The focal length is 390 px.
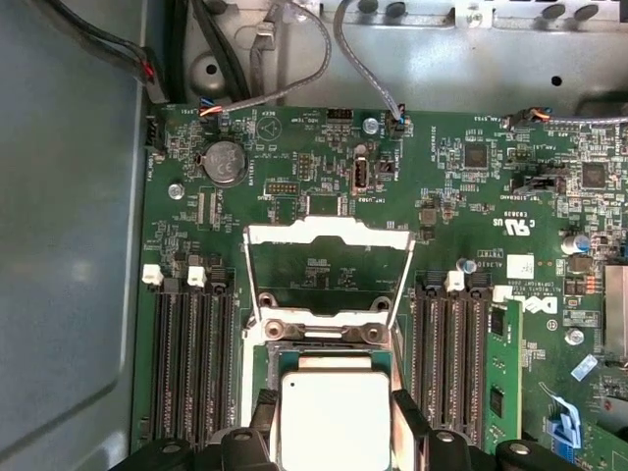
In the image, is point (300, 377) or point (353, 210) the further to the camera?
point (353, 210)

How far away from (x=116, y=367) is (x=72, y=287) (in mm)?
52

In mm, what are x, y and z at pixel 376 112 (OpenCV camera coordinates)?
(31, -63, 191)

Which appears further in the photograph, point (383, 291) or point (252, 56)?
point (252, 56)

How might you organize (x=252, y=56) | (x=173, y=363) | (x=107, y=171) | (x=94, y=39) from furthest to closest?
(x=252, y=56) → (x=173, y=363) → (x=107, y=171) → (x=94, y=39)

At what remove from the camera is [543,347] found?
7.26 inches

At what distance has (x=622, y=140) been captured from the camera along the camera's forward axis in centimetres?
18.8

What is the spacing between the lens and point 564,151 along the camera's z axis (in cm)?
18.9

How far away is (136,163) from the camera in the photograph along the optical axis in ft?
0.61

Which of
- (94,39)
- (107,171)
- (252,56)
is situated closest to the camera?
(94,39)

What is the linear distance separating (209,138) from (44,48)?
7.8cm

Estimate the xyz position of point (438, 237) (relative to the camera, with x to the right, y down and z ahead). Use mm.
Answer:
(60, -1, 188)

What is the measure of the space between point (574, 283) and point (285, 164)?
0.495 ft

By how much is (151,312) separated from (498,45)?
0.23m

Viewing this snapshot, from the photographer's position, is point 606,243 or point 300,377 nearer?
point 300,377

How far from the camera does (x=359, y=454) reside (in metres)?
0.14

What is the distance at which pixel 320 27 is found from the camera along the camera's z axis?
171 mm

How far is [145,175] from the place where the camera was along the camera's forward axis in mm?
192

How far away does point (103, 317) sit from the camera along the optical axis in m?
0.16

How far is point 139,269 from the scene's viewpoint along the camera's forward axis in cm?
18.9

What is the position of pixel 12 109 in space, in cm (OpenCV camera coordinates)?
(-8.8, -3.8, 11.1)

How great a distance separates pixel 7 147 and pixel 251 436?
0.349 ft

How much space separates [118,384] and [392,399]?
12.4 cm
